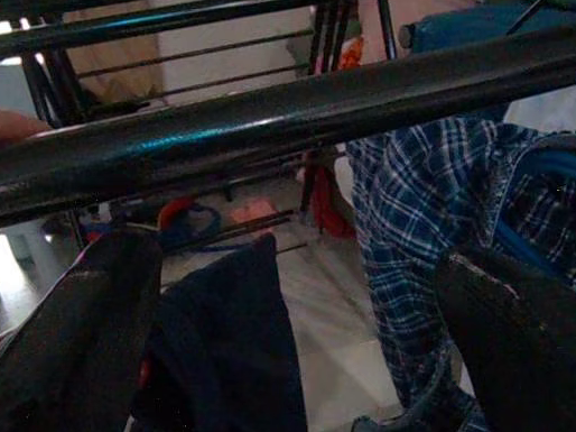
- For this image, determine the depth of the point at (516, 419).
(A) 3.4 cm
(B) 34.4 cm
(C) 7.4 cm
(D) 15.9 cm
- (C)
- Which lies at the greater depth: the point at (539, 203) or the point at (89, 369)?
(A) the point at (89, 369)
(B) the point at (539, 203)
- (B)
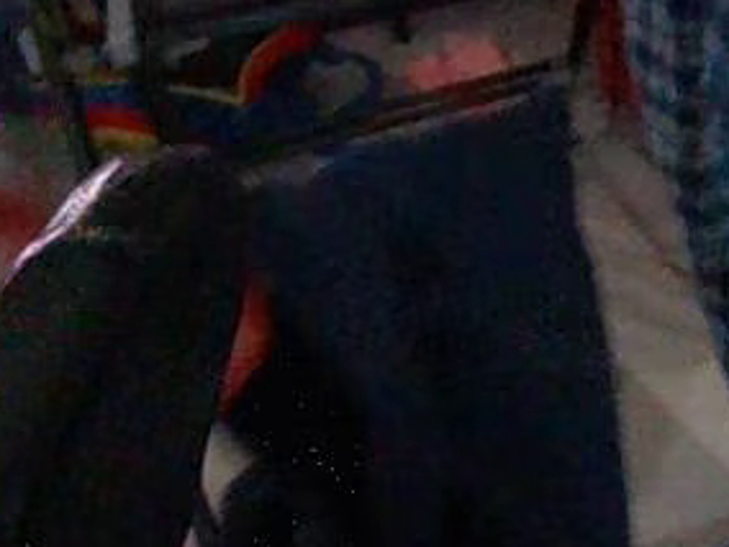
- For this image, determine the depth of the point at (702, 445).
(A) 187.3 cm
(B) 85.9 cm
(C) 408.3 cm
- (B)
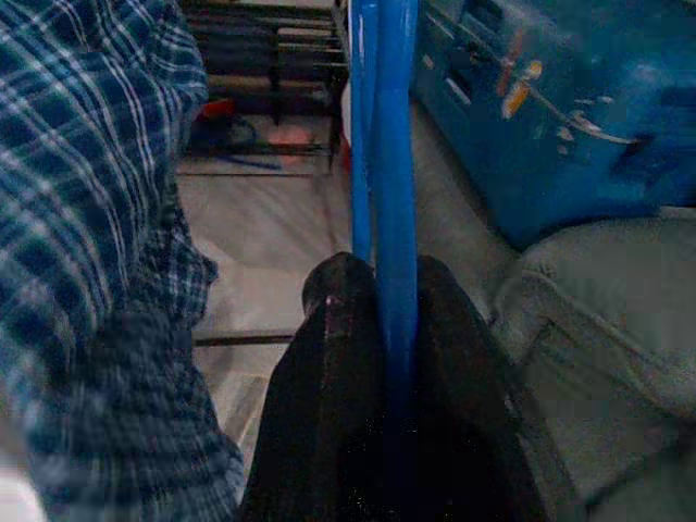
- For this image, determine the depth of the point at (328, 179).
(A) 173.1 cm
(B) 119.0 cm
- (B)
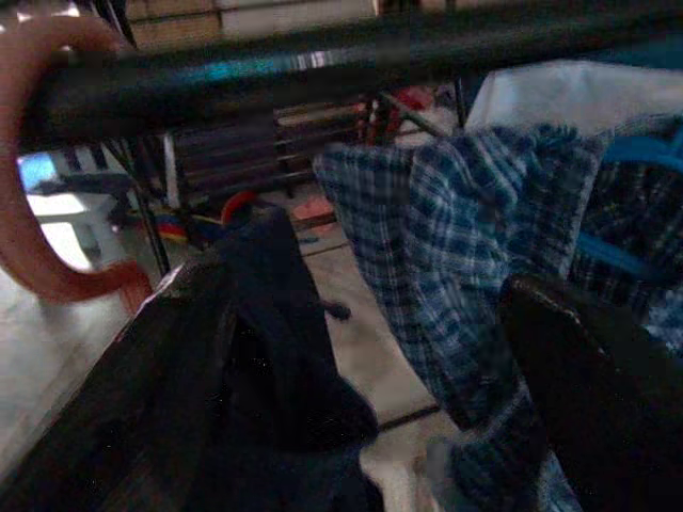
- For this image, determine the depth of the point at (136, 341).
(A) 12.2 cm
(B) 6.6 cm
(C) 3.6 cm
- (B)
